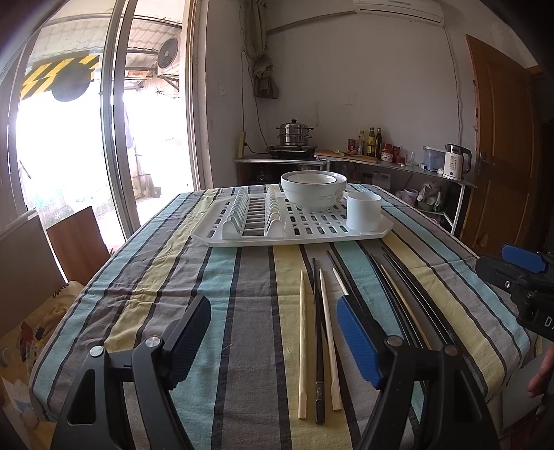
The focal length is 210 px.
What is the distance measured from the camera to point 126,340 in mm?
177

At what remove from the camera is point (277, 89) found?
5.318ft

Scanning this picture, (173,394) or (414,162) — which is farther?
(414,162)

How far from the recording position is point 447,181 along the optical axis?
126.4 cm

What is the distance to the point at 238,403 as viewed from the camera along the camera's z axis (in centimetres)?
13.4

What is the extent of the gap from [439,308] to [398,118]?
175.9cm

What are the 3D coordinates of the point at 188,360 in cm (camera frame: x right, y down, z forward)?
(-3.6, 5.0, 7.5)

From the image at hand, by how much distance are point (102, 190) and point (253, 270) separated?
1.144 meters

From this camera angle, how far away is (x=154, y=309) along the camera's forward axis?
0.743 feet

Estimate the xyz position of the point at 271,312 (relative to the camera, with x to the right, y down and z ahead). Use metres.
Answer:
(-0.003, 0.078, 0.230)

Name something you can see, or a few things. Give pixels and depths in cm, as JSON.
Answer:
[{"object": "striped tablecloth", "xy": [208, 277], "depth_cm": 28.6}]

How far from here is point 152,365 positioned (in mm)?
57

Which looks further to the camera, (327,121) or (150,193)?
(150,193)

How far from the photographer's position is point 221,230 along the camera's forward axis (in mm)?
396

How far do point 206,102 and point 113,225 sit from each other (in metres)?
1.018

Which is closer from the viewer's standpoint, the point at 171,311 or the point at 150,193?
the point at 171,311

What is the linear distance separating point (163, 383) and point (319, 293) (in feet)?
0.721

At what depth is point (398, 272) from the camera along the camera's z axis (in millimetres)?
278
